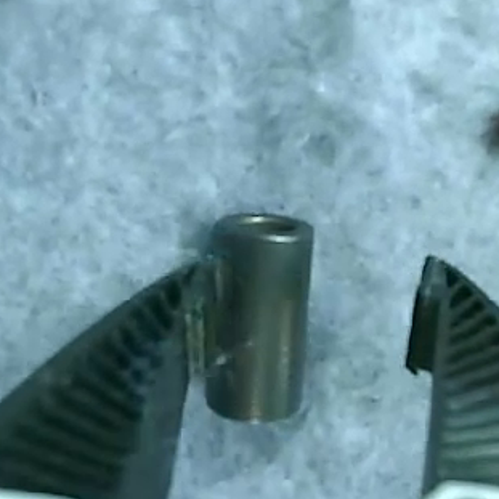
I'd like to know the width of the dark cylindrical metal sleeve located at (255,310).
Around 0.017 metres.

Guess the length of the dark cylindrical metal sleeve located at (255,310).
Around 0.033 metres.

